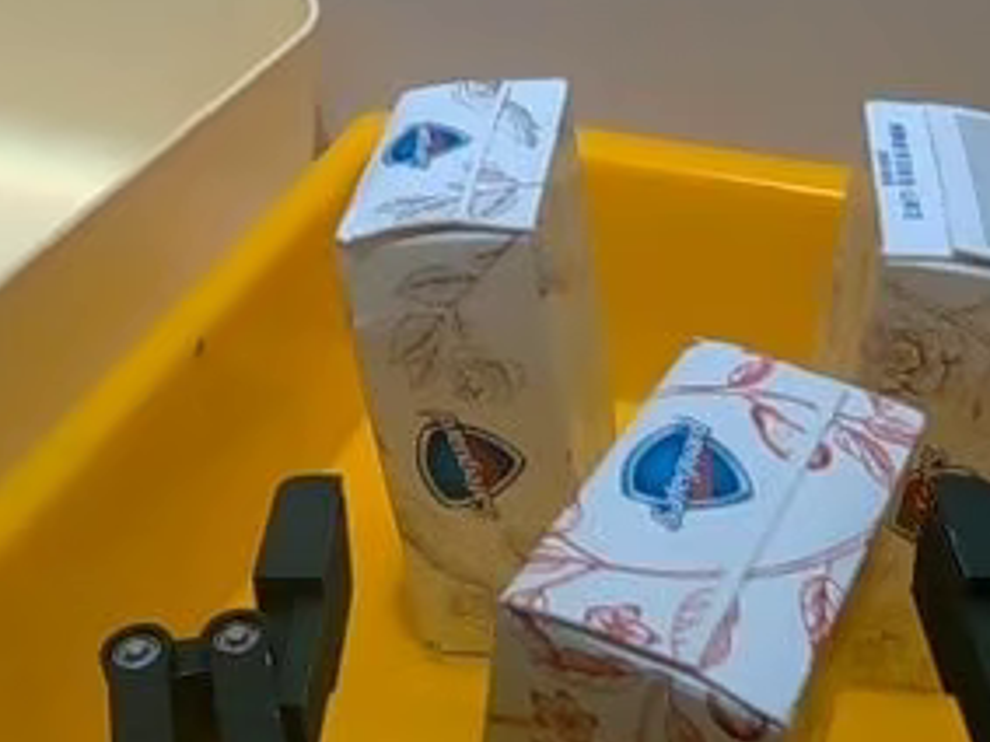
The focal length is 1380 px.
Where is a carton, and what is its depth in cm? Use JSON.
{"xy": [666, 621], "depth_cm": 15.2}
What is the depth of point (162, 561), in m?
0.26
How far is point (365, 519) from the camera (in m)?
0.31
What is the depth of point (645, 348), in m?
0.34
